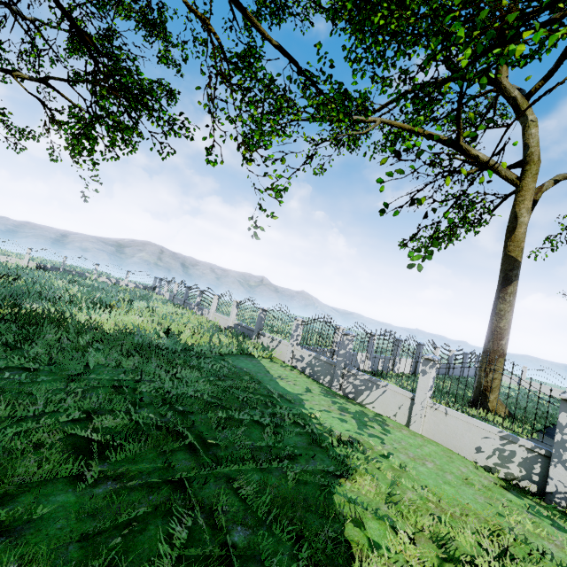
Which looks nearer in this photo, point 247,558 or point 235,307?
point 247,558

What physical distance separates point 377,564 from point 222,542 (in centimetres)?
188

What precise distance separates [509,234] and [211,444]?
16.9 metres

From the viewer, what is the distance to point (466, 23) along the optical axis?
7.61 metres

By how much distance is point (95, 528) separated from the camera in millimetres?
3051

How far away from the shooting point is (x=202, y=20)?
8.48 meters

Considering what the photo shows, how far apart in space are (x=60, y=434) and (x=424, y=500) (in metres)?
6.20

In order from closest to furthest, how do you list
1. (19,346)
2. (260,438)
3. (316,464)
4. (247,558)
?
1. (247,558)
2. (316,464)
3. (260,438)
4. (19,346)

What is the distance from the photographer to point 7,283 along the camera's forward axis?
45.0ft

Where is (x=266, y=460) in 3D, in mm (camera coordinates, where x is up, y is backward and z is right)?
(-3185, -5109, -311)

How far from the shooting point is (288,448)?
570cm

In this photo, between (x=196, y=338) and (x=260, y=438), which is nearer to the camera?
(x=260, y=438)

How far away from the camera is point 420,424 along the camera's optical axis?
28.3 ft

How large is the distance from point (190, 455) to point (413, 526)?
3.63 meters

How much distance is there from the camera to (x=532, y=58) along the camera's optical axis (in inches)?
431

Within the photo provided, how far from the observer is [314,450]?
5.88 meters

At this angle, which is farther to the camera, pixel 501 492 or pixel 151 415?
pixel 501 492

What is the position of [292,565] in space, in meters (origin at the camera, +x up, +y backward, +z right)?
(-3.02, -3.03, 0.10)

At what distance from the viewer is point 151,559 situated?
267 centimetres

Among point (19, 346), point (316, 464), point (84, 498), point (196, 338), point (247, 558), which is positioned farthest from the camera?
point (196, 338)

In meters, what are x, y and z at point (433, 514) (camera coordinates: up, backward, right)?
(-3.83, -4.70, 2.49)

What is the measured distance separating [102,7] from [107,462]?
70.0ft

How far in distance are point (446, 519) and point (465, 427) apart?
4.01 meters
